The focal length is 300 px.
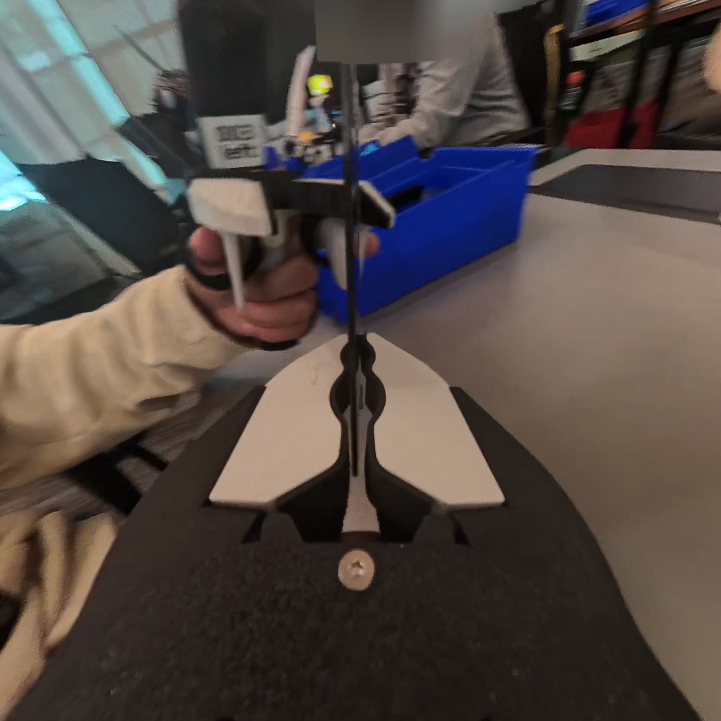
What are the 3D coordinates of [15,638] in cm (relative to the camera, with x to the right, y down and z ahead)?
(-24.6, 19.8, 21.6)

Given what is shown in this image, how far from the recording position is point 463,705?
3.7 centimetres

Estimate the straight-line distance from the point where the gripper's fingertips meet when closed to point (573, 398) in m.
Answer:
0.18

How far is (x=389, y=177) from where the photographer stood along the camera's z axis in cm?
49.1

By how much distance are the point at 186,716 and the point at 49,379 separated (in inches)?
14.36

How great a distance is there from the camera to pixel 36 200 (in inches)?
135.33

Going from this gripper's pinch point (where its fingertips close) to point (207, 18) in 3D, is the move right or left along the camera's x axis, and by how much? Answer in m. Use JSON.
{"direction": "left", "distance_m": 0.079}

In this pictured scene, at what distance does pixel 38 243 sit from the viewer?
11.418 feet

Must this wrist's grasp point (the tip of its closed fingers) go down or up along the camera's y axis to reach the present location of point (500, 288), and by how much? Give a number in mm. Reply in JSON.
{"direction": "up", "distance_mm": 72}

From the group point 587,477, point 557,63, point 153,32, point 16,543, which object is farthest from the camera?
point 153,32

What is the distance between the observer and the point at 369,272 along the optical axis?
35.1 cm

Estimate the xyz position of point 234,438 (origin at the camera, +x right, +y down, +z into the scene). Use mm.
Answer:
(-32, 20, 77)

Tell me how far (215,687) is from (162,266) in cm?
123.0

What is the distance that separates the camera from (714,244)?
0.29 meters

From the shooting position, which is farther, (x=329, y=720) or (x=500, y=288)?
(x=500, y=288)

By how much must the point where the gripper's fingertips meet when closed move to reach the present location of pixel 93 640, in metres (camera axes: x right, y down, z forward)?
(-0.039, 0.051, -0.099)

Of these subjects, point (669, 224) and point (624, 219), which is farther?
point (624, 219)

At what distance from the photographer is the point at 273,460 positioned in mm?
72

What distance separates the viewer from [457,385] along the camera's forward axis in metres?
0.26

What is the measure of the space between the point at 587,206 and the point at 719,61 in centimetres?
16.6

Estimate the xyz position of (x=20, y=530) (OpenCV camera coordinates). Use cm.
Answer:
(-31.4, 15.7, 28.0)

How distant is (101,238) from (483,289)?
1122 mm

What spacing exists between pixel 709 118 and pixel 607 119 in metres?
0.71

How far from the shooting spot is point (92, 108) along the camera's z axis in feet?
11.86

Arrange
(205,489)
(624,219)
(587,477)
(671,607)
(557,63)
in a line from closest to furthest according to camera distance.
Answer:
(205,489)
(671,607)
(587,477)
(624,219)
(557,63)

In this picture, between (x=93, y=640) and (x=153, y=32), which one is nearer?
(x=93, y=640)

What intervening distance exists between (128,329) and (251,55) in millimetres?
226
